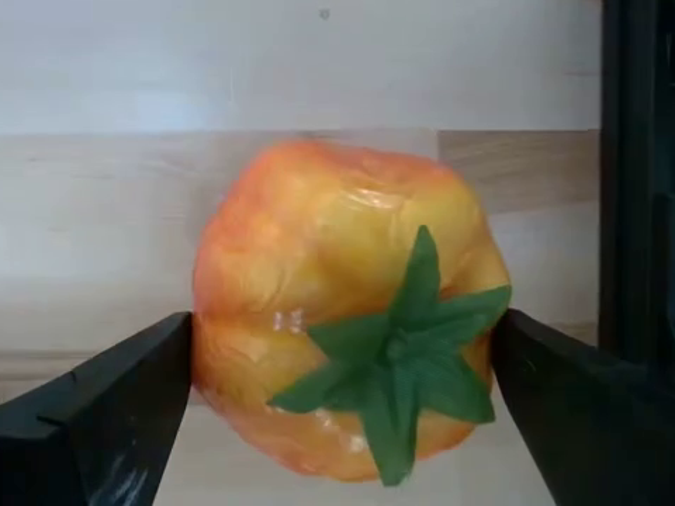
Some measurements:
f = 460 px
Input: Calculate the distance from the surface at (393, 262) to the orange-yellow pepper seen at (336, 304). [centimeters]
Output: Around 1.4 cm, point to point.
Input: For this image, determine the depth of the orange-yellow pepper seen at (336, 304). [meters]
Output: It's 0.093 m away.
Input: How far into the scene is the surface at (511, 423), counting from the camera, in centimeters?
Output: Roughly 15.8 cm.
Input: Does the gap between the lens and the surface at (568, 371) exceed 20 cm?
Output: nope
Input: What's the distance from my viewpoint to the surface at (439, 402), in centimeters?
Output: Approximately 9.6 cm.
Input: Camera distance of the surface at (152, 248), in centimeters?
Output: Maybe 13.5 cm.
